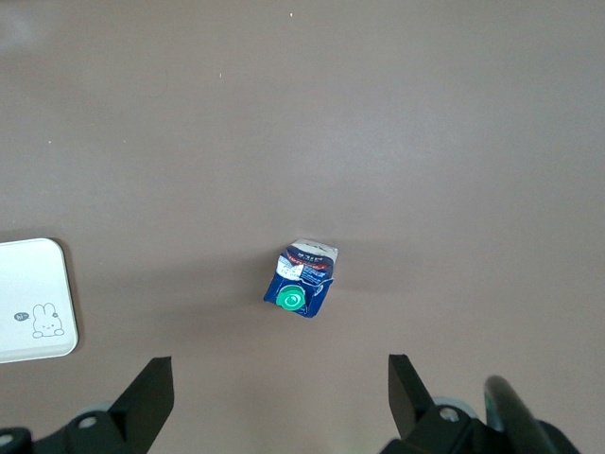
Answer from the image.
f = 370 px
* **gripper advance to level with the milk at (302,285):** 30.3 centimetres.
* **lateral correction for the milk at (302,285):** Right.
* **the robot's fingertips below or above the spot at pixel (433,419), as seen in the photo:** Above.
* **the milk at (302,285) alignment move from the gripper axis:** 1.1 centimetres to the right; 4.8 centimetres down.
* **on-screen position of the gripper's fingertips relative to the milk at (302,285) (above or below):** Below.
